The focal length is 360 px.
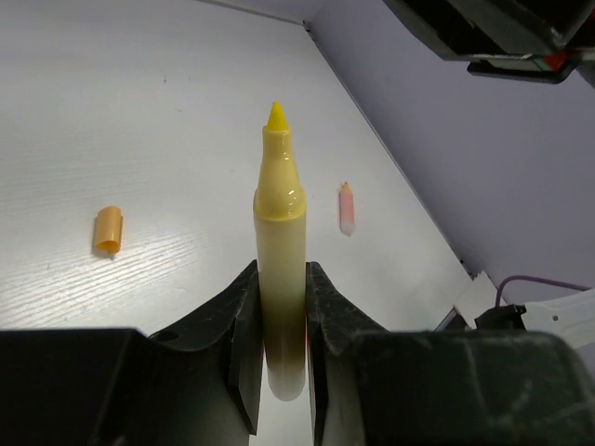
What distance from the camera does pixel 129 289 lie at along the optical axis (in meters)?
0.34

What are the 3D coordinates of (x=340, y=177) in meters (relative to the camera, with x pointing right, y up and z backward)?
(0.071, 0.088, -0.640)

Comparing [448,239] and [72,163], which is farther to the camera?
[448,239]

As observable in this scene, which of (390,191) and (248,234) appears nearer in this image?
(248,234)

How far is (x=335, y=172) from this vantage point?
2.094 feet

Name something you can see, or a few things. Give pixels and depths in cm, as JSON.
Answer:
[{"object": "uncapped pale yellow highlighter", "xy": [279, 269], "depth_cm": 10.4}]

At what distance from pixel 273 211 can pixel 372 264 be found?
1.643 ft

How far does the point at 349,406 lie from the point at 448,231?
0.85 m

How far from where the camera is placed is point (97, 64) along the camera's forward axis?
1.440 ft

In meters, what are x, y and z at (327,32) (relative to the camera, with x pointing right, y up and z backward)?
(0.068, 0.488, -0.898)

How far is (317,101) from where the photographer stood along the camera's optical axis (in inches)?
28.32

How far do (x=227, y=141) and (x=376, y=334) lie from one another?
50.6 centimetres

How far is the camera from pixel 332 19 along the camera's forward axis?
88.2 cm

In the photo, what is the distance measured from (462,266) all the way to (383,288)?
0.952 ft

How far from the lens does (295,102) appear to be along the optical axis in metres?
0.67

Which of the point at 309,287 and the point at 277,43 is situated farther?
the point at 277,43

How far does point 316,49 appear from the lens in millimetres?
835

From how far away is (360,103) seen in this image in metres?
0.88
